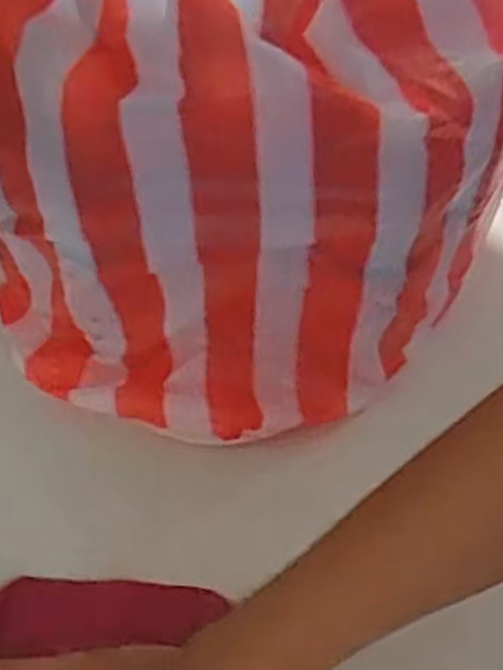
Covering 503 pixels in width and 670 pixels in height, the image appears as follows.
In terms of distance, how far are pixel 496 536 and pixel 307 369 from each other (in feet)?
0.595

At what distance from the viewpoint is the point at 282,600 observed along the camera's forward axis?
1.308ft

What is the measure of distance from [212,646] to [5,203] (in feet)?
0.847

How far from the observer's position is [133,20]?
15.81 inches

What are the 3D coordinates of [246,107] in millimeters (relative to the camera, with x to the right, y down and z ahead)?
(-2, -99, 385)

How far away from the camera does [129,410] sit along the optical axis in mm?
531

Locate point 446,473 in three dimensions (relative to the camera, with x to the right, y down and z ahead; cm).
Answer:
(8.3, 5.9, 37.3)

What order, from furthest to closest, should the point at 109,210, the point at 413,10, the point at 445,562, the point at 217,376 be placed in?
1. the point at 217,376
2. the point at 109,210
3. the point at 413,10
4. the point at 445,562

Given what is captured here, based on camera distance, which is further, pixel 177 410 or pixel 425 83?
pixel 177 410

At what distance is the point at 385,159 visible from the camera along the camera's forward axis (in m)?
0.405

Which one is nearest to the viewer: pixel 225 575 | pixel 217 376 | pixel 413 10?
pixel 413 10

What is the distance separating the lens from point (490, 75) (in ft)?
1.389

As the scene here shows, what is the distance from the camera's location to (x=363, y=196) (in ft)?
1.409

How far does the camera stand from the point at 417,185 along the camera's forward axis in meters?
0.424

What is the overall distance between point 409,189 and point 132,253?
14.8cm

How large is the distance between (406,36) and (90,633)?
0.345 m

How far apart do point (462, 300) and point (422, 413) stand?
0.297ft

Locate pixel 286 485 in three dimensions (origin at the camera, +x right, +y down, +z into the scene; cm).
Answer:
(2.7, 11.5, 68.0)

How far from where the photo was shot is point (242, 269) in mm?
468

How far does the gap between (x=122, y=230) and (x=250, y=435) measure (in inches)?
5.79

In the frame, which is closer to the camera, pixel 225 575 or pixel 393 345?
pixel 393 345

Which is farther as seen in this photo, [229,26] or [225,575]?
[225,575]

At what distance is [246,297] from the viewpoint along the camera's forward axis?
1.580 ft
